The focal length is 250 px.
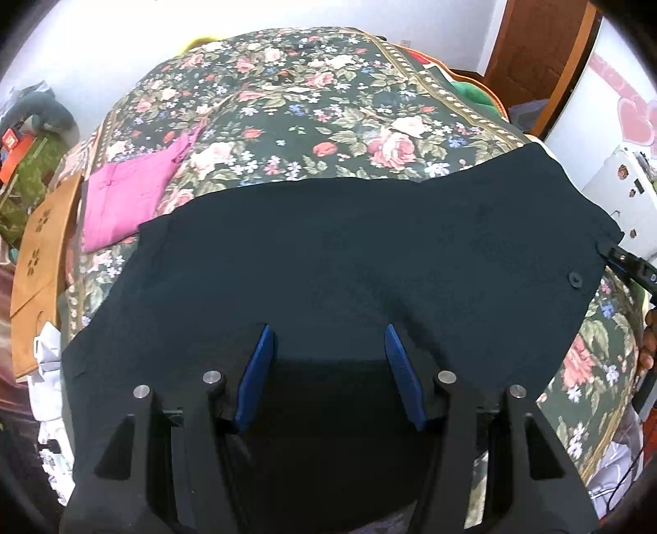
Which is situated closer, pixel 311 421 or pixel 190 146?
pixel 311 421

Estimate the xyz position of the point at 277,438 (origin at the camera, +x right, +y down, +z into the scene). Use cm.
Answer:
(-2.3, 7.6, 9.1)

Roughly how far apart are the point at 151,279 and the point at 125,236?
223mm

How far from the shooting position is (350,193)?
0.184 metres

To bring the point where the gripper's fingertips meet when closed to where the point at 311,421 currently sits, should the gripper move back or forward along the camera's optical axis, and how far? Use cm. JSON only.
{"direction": "back", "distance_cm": 3.3}

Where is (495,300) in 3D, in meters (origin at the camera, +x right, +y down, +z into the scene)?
(0.097, 0.021, 0.124)

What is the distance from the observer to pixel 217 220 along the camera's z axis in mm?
176

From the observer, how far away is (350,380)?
0.106m

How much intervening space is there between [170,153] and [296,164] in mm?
268

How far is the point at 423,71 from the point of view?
320 mm

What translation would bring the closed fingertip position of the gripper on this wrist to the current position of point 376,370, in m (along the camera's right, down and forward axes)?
(0.022, 0.014, -0.022)

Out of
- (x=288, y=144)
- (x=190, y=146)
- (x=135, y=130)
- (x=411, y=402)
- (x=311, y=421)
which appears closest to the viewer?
(x=411, y=402)

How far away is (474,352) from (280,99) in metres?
0.352

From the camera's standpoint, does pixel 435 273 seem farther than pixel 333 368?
Yes

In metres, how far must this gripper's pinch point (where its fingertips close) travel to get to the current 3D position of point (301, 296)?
0.023

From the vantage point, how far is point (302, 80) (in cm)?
39.1

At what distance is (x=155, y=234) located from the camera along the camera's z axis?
0.180 m

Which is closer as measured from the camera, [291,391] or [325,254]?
[291,391]

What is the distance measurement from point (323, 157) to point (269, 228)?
134 mm

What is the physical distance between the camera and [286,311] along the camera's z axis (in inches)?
4.97

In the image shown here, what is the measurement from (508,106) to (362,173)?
2.058 meters

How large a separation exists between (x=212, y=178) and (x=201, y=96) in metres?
0.373

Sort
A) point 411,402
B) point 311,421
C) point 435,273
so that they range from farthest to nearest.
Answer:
point 435,273 → point 311,421 → point 411,402

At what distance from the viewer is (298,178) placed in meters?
0.239

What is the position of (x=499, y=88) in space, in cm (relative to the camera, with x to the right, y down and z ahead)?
(138.2, -142.7, 131.1)

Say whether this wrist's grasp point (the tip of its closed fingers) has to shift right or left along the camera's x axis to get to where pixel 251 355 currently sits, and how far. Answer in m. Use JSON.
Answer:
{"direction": "left", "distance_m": 0.029}

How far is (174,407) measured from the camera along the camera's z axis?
0.057 m
